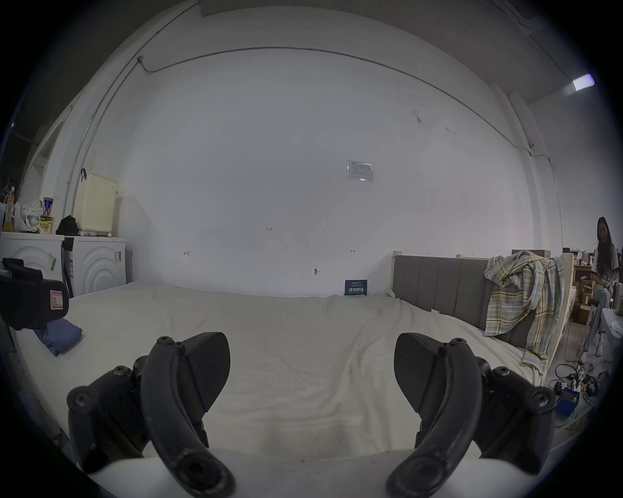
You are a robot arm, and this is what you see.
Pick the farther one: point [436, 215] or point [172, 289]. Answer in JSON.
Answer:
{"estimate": "point [436, 215]"}
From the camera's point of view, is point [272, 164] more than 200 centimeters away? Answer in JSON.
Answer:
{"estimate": false}
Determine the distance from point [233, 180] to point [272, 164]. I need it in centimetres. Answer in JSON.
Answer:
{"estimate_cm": 31}
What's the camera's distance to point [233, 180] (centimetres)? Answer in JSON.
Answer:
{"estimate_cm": 124}
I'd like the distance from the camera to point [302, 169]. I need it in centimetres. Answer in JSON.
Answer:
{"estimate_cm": 130}
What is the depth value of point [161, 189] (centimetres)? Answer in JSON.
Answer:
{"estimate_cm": 116}
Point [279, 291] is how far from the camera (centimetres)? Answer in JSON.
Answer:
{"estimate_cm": 127}
